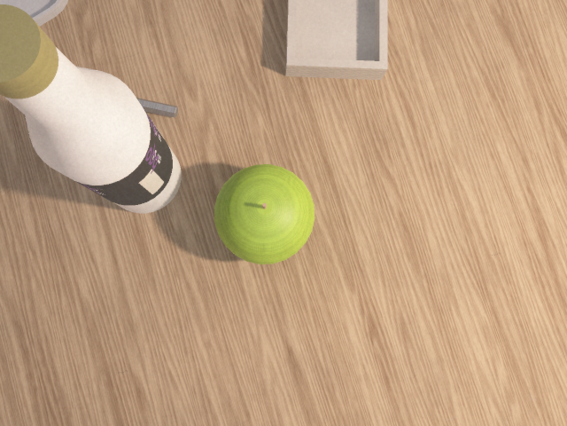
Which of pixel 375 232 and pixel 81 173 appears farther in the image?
pixel 375 232

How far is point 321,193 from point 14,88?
0.264 m

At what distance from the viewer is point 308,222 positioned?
1.208 feet

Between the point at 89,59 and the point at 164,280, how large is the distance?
7.56 inches

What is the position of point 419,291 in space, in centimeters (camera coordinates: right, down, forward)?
(10.7, 6.2, 41.5)

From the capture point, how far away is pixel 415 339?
16.12 inches

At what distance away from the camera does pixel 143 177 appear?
325 mm

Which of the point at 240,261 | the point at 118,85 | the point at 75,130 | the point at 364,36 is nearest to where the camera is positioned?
the point at 75,130

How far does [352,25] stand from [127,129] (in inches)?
9.67

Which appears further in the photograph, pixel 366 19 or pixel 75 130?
pixel 366 19

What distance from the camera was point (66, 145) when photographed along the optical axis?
9.97 inches

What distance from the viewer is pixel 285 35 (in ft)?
1.446

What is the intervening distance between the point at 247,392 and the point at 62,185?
217mm

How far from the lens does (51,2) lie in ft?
1.425

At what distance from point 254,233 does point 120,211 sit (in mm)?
127

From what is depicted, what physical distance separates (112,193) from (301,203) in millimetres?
124

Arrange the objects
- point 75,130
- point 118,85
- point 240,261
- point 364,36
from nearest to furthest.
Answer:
point 75,130 < point 118,85 < point 240,261 < point 364,36

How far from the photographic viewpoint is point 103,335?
40.2cm

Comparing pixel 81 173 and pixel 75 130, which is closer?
pixel 75 130

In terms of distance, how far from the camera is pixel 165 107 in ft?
1.377

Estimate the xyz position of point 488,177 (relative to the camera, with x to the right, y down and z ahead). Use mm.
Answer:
(168, -29, 430)

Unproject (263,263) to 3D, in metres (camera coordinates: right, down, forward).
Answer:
(-0.014, 0.036, 0.374)

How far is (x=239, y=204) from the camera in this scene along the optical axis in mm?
354
